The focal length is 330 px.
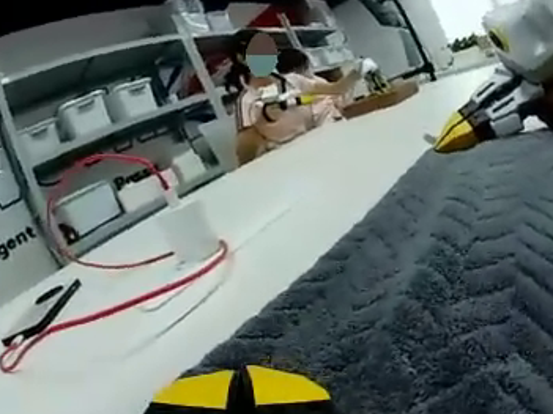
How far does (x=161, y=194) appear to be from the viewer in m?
2.211

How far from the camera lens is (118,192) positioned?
2.032 m

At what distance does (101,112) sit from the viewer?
1.801 metres

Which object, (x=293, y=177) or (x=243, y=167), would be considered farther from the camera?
(x=243, y=167)

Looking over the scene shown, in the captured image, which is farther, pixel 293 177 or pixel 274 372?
pixel 293 177

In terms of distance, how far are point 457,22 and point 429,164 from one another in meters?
5.369

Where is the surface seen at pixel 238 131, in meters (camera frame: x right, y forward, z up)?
(-0.158, 1.400, 0.325)

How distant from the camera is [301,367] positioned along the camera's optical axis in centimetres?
11.3

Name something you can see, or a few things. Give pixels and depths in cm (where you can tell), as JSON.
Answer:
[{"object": "red cable", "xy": [118, 304]}, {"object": "small white box", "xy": [185, 229], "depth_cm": 30.5}, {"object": "long white table", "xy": [24, 397], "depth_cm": 16.2}, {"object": "grey towel", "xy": [512, 303]}]

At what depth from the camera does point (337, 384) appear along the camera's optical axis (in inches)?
3.94

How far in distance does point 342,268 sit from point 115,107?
2185mm

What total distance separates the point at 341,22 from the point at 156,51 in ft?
11.725

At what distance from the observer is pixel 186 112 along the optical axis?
2.830 m

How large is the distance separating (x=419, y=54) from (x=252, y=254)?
211.2 cm

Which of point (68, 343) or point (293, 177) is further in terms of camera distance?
point (293, 177)

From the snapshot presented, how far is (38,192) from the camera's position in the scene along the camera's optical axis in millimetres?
1475

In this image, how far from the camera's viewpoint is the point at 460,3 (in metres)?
3.813

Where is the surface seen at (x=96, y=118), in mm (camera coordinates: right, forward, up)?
(-1083, 1779, 559)
